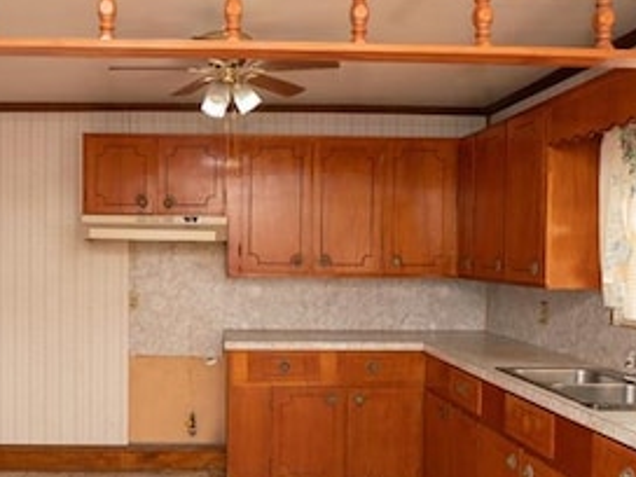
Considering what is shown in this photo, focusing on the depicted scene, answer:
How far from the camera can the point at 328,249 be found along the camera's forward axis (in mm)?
4823

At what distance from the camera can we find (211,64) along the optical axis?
3.37 meters

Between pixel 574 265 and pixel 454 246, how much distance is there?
1.17 metres

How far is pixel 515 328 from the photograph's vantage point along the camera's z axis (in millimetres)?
4863

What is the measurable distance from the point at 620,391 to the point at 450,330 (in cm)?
188

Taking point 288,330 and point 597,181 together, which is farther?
point 288,330

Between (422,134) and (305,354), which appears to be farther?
(422,134)

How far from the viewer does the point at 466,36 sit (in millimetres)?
3464

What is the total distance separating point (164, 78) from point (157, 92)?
36 cm

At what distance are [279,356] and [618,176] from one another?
6.70 feet

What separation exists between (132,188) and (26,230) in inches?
35.2

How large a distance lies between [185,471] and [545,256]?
273cm

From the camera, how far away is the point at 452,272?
4.95m

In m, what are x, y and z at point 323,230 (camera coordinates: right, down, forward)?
(0.02, -0.04, 4.82)

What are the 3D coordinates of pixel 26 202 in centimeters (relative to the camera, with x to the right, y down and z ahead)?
(-200, -25, 493)

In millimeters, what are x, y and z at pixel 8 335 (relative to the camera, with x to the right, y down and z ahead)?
(-2128, 666, 4886)

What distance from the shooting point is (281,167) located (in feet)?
15.8

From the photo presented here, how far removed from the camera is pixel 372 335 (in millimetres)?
4832

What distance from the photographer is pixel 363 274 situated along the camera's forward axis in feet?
15.9

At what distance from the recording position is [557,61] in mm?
2019

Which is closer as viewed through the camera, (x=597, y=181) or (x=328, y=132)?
(x=597, y=181)
